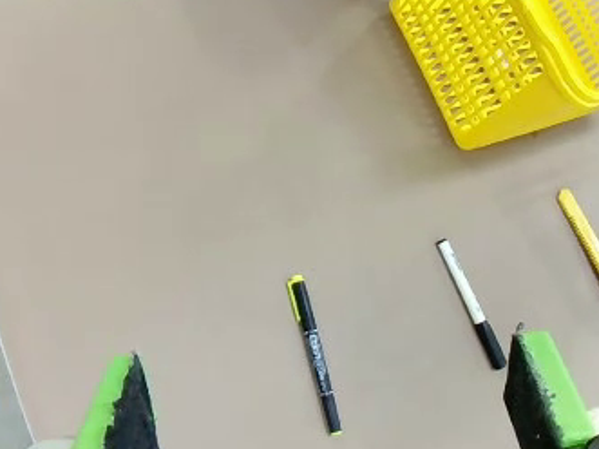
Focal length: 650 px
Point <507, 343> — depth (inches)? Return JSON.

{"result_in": 24.5}

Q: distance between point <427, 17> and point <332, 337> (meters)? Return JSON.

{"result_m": 0.336}

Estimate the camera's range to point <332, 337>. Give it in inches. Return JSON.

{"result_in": 21.4}

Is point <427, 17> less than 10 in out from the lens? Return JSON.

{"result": false}

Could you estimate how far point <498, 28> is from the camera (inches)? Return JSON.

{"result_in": 21.7}

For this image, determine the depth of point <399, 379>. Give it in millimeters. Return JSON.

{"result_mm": 557}

